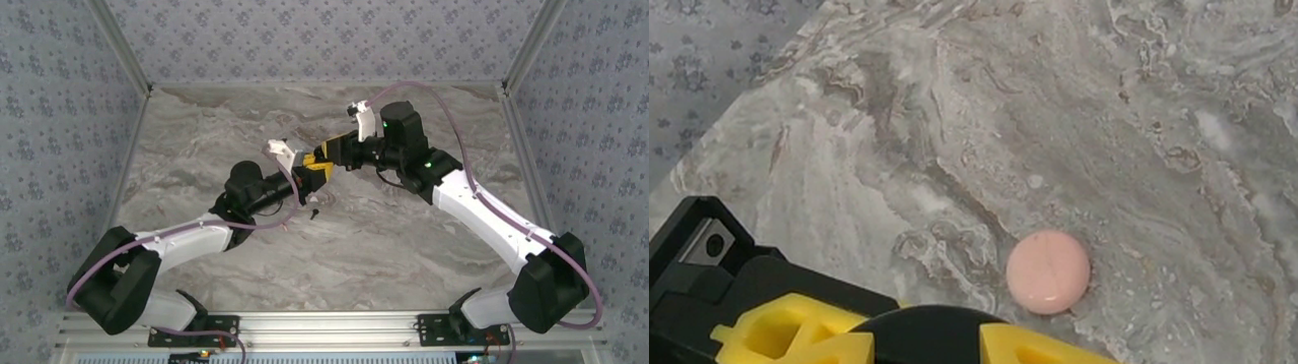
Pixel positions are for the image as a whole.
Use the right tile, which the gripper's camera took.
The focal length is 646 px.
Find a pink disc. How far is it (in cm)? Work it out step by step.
Location: (1049, 272)
Opposite edges: (1049, 229), (1049, 315)
Size in pixels = 315 − 229 = 86 px
Actual size ≈ 4.9 cm
Distance from the camera = focal length × actual size / size in pixels = 646 × 4.9 / 86 = 36.8 cm
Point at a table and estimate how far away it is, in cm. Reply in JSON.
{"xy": [1215, 50], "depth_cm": 41.7}
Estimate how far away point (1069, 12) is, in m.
0.503
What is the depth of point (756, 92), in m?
0.666
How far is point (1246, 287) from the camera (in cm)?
32.9
